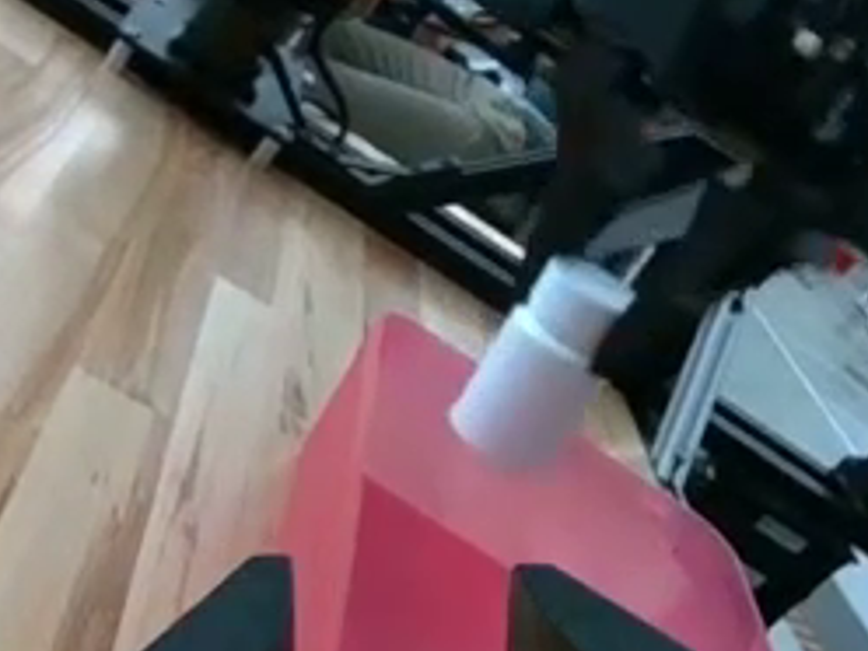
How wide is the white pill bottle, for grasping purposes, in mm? 42 mm
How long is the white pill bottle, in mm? 80 mm
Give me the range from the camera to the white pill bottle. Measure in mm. 397 mm
